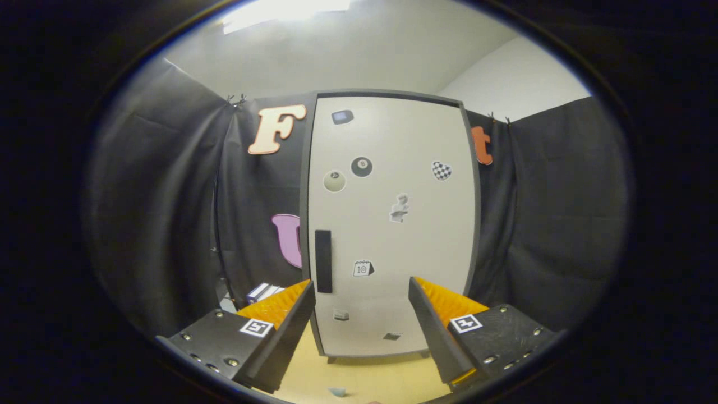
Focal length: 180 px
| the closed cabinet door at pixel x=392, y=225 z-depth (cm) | 33.6 |
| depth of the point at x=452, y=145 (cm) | 34.0 |
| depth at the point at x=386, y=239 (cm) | 33.6 |
